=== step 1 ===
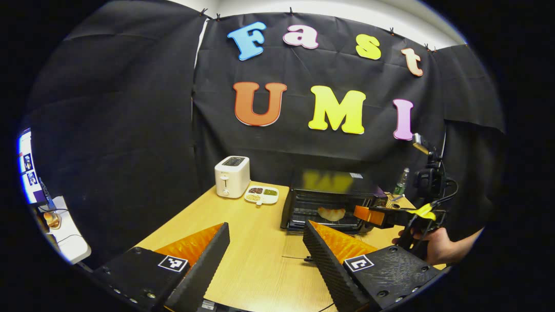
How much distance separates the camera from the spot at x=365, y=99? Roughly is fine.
0.79 m
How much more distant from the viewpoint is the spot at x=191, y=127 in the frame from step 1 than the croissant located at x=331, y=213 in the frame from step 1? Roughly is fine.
0.35 m
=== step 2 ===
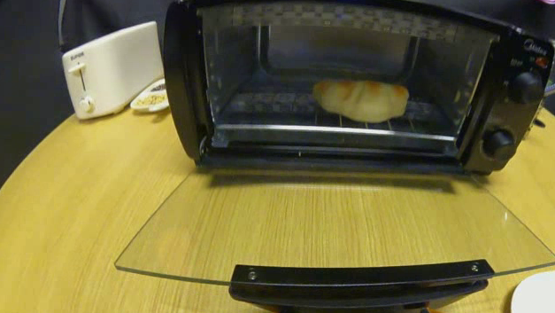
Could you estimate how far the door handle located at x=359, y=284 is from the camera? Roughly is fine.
0.11 m
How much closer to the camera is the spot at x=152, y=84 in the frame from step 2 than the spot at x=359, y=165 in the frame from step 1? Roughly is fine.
0.32 m
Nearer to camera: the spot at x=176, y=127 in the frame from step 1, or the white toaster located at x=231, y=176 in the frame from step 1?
the white toaster located at x=231, y=176 in the frame from step 1
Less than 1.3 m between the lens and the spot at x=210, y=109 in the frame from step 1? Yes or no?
yes
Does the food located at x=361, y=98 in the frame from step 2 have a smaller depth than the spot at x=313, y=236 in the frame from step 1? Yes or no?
no
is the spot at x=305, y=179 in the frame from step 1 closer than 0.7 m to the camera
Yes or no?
yes
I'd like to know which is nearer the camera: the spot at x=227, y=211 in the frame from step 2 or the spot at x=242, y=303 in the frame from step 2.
the spot at x=242, y=303 in the frame from step 2
